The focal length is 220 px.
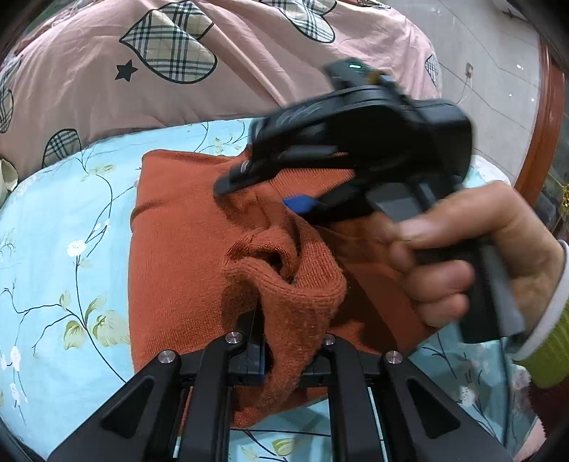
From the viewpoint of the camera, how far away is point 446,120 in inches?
2.94

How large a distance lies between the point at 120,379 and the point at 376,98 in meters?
0.235

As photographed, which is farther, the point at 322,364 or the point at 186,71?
the point at 186,71

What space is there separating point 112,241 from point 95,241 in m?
0.027

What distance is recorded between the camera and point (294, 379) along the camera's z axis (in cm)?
6.6

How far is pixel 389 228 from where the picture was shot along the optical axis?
0.102m

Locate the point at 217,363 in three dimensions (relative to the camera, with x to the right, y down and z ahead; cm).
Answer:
(-2.3, 4.5, 6.2)

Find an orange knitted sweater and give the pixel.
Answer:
(185, 256)

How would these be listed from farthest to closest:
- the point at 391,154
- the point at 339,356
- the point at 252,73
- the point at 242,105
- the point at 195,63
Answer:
the point at 242,105
the point at 252,73
the point at 195,63
the point at 391,154
the point at 339,356

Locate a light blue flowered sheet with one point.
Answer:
[52,249]

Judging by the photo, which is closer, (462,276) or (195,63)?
(462,276)

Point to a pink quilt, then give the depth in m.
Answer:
[249,70], 0.342 m

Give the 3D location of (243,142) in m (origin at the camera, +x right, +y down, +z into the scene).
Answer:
(-0.070, -0.154, 0.358)

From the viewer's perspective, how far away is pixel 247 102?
38.7cm

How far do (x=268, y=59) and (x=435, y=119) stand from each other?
414 mm

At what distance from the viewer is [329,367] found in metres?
0.067

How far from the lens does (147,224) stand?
153mm

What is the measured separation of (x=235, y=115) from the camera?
0.397 metres

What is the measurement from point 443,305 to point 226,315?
0.112 meters

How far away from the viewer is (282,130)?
0.101m
